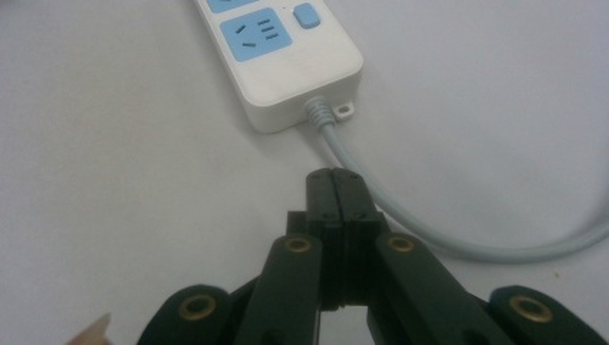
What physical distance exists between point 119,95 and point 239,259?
5.20 inches

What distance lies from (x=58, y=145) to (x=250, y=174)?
0.117m

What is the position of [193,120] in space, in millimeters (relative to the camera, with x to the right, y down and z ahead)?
(-68, -32, 191)

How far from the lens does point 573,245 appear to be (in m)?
0.158

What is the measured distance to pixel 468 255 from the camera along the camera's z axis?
156 mm

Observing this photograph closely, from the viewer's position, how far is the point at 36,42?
21.7cm

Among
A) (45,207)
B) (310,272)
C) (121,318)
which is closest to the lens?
(310,272)

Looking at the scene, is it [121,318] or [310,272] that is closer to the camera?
[310,272]

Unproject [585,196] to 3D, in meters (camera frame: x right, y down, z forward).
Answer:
(0.158, 0.013, 0.174)

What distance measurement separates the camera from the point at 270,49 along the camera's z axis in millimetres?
175

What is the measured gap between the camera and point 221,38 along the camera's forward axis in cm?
18.0

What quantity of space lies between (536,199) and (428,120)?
0.074 meters

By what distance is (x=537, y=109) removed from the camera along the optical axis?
196 mm

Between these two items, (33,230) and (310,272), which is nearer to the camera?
(310,272)

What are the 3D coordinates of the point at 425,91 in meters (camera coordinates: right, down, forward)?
(0.079, -0.052, 0.201)

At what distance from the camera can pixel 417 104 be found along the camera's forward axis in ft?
0.647

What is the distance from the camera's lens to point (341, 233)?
0.262ft

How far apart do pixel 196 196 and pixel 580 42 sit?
27.8 centimetres

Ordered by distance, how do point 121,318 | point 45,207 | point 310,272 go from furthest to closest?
point 45,207
point 121,318
point 310,272

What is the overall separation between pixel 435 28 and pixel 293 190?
0.523ft

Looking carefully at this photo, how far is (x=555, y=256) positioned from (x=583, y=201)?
0.041 meters

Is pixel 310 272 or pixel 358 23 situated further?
pixel 358 23

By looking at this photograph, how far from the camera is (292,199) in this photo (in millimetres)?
173
